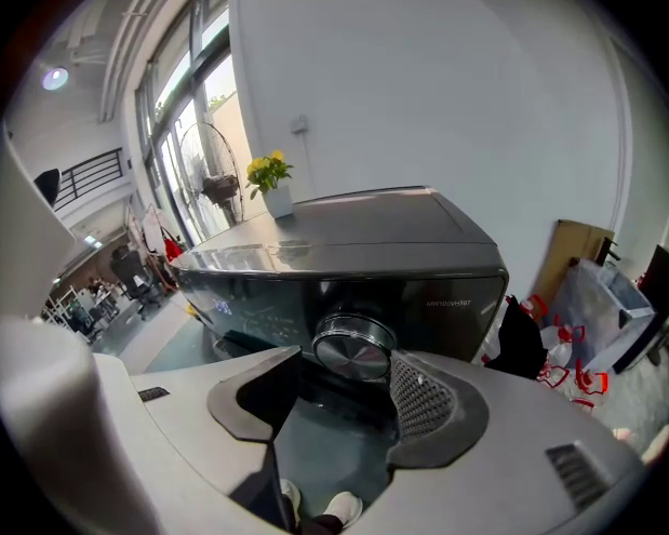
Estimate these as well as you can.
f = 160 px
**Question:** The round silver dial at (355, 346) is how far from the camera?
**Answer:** The estimated depth of the round silver dial at (355, 346) from the camera is 101 millimeters.

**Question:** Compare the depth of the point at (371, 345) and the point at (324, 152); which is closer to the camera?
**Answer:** Between the point at (371, 345) and the point at (324, 152), the lens is nearest to the point at (371, 345).

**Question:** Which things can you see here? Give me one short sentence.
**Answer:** I can see a grey appliance with a round knob, yellow flowers in a white pot, gripper jaws, large windows, a cardboard piece, a clear bin, and containers with red handles.

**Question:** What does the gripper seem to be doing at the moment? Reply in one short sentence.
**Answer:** It seems to be reaching for the round knob on the front of the appliance, perhaps to turn it.

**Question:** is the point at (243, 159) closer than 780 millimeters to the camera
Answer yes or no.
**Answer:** no

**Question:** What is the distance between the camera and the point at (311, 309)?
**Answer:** The depth of the point at (311, 309) is 124 millimeters.

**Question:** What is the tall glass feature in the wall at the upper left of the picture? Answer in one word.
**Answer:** Window

